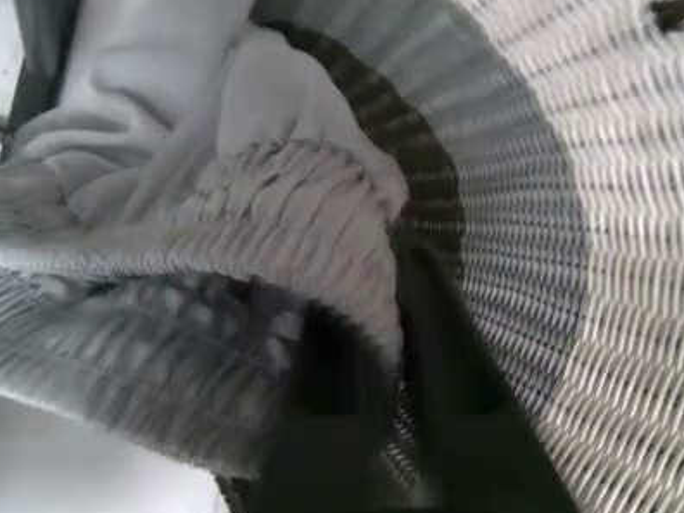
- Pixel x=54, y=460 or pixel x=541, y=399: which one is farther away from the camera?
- pixel x=54, y=460
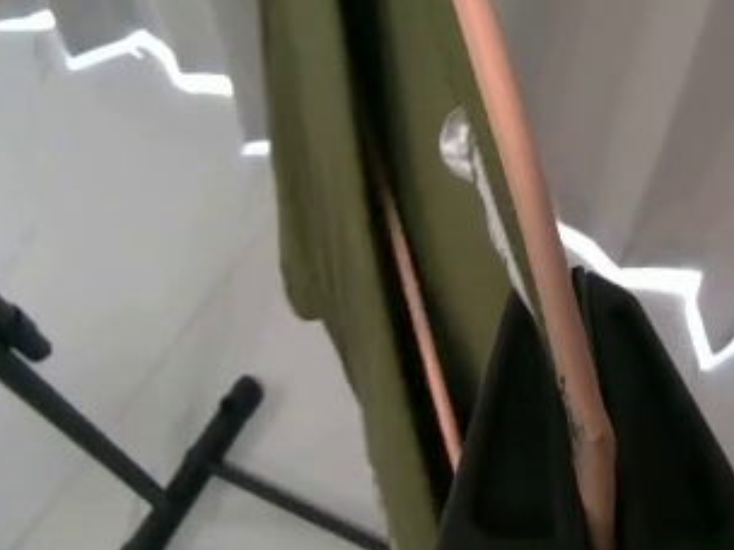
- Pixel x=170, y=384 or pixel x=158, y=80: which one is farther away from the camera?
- pixel x=158, y=80
